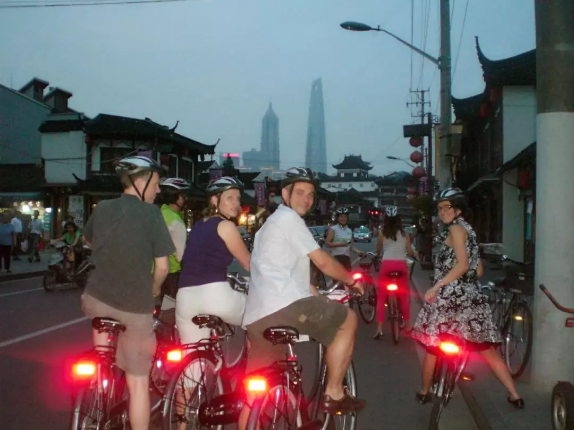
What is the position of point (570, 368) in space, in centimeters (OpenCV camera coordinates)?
(244, 133, 531)

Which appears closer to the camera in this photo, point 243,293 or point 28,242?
point 243,293

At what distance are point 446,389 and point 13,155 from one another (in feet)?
142

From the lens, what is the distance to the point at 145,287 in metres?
3.68

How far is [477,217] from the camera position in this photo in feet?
107

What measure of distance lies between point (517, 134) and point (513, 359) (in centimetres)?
1664

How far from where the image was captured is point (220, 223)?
14.2 ft

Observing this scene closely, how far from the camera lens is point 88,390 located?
3.55 m

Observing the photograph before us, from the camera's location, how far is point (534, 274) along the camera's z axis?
5.58 meters

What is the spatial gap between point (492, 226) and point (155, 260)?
946 inches

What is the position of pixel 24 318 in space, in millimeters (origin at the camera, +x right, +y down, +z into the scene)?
(-4319, 1708, 10109)

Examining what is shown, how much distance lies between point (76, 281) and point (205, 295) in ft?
36.2

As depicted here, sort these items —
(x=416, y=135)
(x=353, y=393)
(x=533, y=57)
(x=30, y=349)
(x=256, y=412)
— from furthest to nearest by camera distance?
1. (x=416, y=135)
2. (x=533, y=57)
3. (x=30, y=349)
4. (x=353, y=393)
5. (x=256, y=412)

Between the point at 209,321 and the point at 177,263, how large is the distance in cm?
139

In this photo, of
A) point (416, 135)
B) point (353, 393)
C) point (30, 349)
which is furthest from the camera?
point (416, 135)

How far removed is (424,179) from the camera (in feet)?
93.5

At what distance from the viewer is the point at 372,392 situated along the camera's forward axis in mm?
6074

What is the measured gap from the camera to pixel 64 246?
14438 millimetres

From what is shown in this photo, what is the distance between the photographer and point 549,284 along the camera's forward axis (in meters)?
5.29

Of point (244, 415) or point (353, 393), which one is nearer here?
point (244, 415)

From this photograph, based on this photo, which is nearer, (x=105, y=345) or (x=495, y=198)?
(x=105, y=345)

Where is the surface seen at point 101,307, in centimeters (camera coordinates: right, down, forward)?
(-110, 55, 364)

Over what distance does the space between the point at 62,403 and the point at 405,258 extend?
521cm
